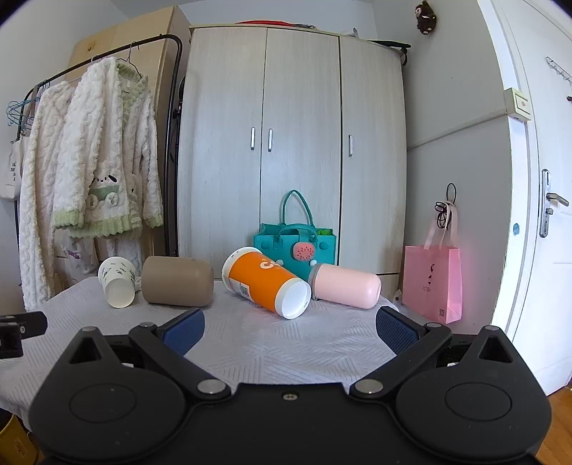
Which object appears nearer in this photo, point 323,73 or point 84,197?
point 84,197

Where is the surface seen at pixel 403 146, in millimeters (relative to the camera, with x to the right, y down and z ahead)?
(559, -518, 1168)

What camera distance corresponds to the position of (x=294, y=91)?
3.376ft

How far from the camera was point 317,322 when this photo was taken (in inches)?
14.37

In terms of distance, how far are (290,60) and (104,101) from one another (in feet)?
2.669

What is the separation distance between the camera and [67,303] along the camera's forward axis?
32.4cm

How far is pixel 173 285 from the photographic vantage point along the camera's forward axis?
0.359 metres

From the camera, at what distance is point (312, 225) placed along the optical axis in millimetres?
1116

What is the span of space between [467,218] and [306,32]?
110.3 cm

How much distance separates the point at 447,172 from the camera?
910mm

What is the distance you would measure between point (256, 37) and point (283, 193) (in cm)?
77.7

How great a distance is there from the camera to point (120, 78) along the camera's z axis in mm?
660

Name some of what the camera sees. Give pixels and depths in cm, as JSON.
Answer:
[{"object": "pink paper bag", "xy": [433, 283], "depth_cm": 88.7}, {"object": "orange cup", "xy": [264, 277], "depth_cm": 38.4}]

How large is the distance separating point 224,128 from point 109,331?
0.964m

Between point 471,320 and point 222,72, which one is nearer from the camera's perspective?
point 471,320

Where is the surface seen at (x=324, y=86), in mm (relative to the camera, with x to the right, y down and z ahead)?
(153, -751, 1044)

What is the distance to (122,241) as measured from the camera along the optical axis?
98.9cm

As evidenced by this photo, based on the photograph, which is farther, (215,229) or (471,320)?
(215,229)
